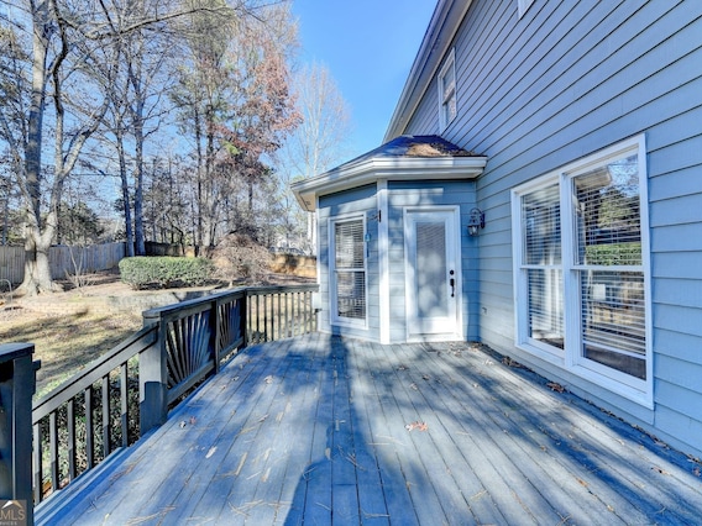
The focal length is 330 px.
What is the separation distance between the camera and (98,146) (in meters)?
10.5

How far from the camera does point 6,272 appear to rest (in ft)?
32.9

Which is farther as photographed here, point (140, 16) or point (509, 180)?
point (140, 16)

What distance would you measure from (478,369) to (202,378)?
2.80m

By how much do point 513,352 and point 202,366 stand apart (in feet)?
11.0

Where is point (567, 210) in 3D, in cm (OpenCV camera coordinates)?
(186, -45, 285)

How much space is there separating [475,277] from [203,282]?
850cm

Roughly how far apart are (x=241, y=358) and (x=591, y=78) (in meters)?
4.39

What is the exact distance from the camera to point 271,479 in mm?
1747

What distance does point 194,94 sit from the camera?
473 inches

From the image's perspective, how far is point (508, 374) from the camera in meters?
3.31

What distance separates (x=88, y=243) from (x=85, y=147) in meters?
6.65

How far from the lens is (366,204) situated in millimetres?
4659

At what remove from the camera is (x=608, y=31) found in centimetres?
243

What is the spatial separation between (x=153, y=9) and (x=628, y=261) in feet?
28.2

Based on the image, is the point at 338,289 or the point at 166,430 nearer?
the point at 166,430

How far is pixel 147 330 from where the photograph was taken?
2.34 m

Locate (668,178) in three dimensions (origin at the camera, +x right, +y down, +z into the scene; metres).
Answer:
(1.93, -0.52, 2.04)

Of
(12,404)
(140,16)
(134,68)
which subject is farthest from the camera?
(134,68)

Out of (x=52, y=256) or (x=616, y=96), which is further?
(x=52, y=256)

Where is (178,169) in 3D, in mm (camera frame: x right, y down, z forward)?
(-7064, -3812, 13169)

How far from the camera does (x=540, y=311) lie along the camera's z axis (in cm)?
337

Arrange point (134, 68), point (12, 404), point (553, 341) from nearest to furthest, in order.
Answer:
point (12, 404) < point (553, 341) < point (134, 68)
